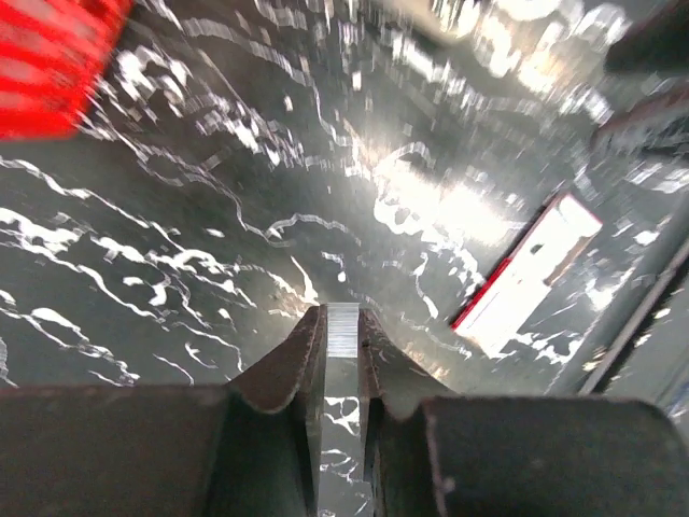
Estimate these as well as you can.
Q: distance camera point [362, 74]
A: 283 mm.
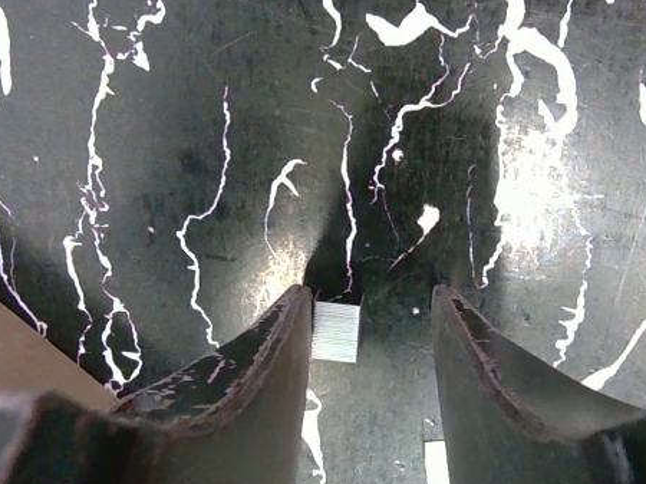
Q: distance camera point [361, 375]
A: 161 mm.
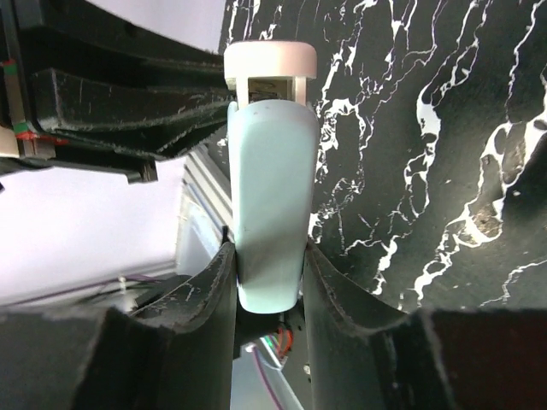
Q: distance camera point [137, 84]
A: 180 mm.
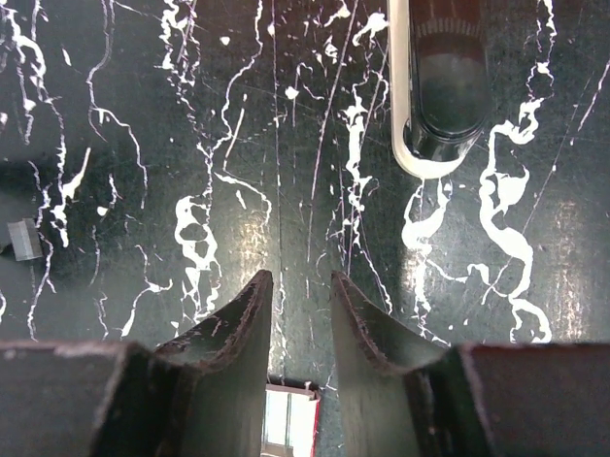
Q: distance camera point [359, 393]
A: 72 mm.
